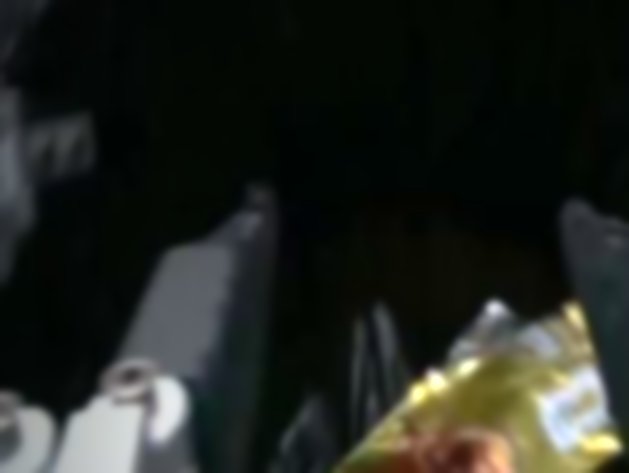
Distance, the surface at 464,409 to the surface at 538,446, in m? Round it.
~0.03 m

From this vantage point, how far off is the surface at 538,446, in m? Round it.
~0.28 m

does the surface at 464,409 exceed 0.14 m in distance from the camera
yes

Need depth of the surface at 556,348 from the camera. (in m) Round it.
~0.28 m

